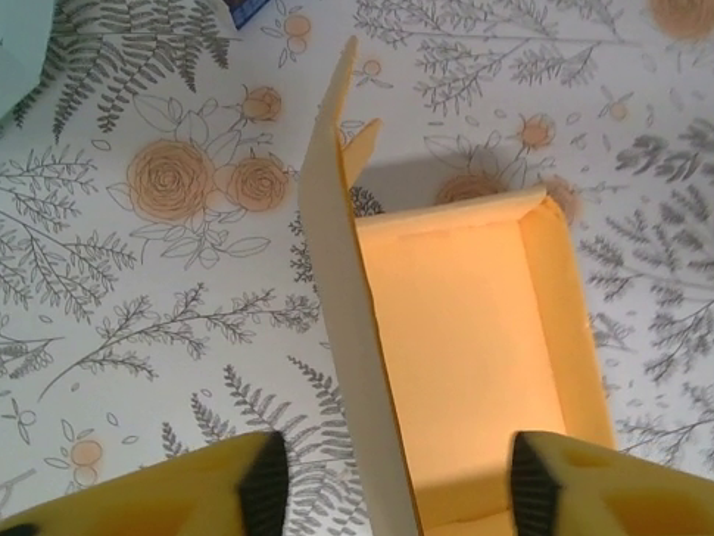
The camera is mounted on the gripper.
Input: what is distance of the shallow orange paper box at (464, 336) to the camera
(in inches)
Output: 11.0
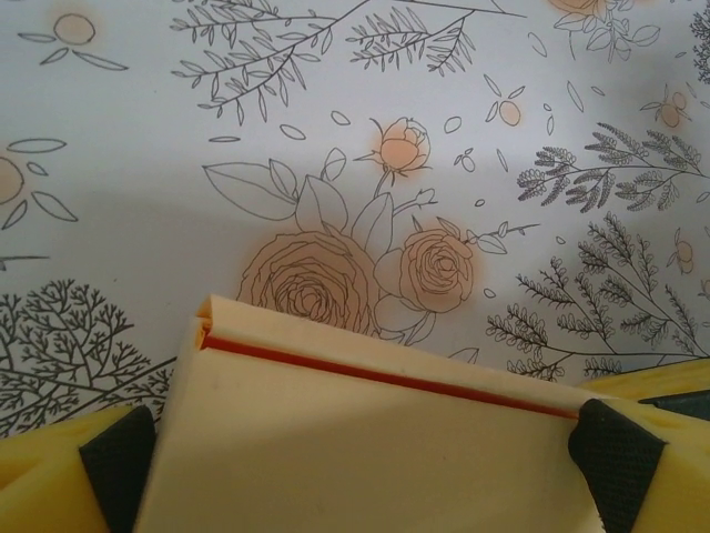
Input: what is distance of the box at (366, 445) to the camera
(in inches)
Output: 2.9
